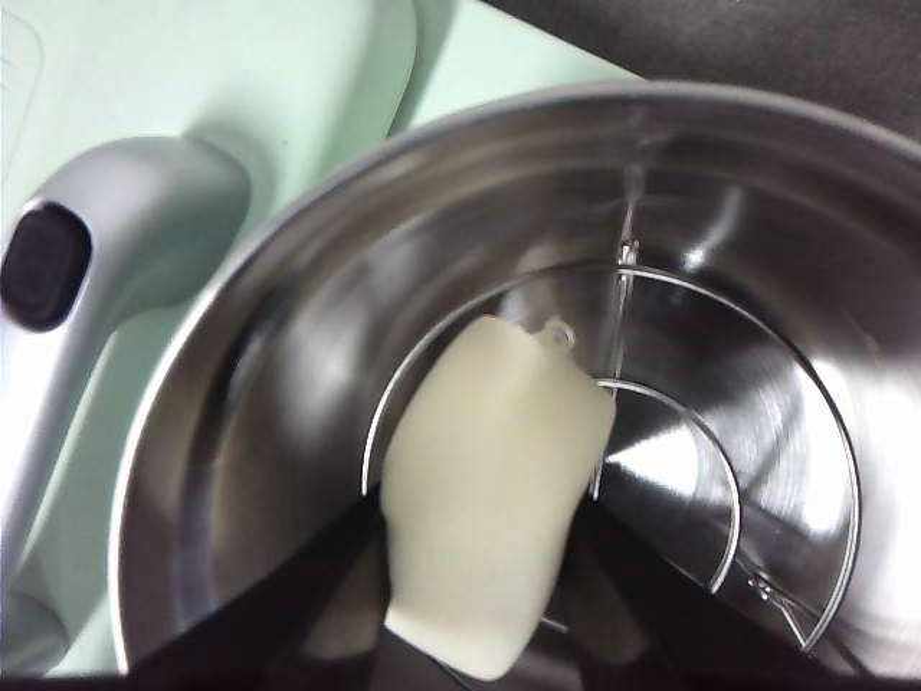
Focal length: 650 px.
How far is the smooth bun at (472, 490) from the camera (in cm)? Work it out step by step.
True size ≈ 3.2 cm
Edge pixels: (384, 457), (569, 526)
Size in the image = sqrt((569 - 384)^2 + (526 - 457)^2) = 197 px
Depth = focal length * true size / size in the image = 650 * 3.2 / 197 = 10.6 cm
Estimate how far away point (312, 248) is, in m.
0.10
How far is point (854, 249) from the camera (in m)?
0.12
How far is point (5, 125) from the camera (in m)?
0.15
